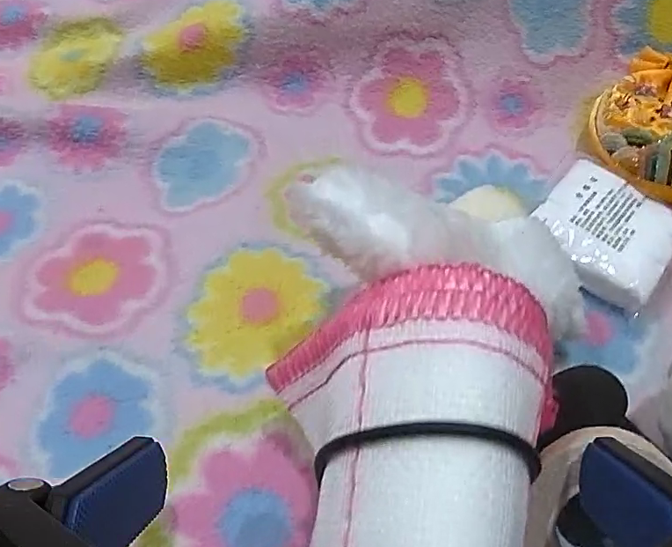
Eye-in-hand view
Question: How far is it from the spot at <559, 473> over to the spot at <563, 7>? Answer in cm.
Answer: 25.8

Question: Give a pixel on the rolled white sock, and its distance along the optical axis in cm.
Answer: <413, 475>, 11.5 cm

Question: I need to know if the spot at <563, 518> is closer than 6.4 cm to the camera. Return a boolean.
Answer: False

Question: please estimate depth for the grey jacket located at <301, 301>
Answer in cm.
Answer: Not found

